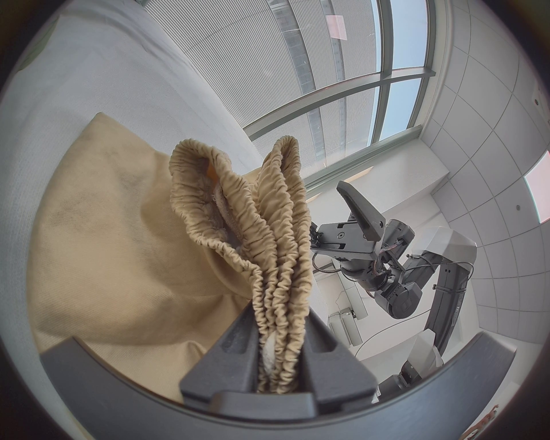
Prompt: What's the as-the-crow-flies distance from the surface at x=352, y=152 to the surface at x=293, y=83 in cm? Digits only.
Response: 129.2

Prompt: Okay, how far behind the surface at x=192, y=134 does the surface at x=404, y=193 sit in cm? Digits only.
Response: 134.9

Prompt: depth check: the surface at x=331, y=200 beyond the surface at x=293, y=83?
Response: Yes

